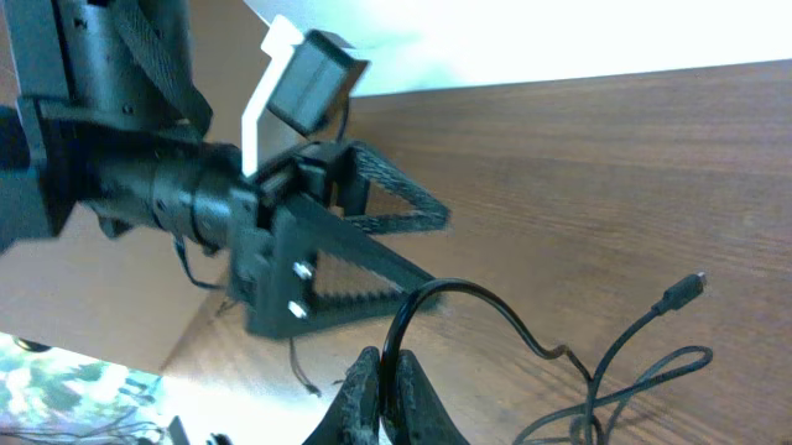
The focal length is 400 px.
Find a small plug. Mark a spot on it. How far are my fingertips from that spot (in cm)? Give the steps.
Where the fingertips would meet: at (391, 368), depth ≈ 9.5 cm
Small plug: at (681, 294), depth ≈ 36.4 cm
Ahead = object depth - fingertip depth = 36.4 - 9.5 = 26.9 cm
Right of the fingertips ≈ 26.4 cm
Down from the fingertips ≈ 3.2 cm
Distance = √(ahead² + right² + down²) = √(26.9² + 26.4² + 3.2²) = 37.8 cm
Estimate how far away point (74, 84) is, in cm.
18.5
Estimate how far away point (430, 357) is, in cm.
49.6
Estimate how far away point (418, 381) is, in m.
0.075
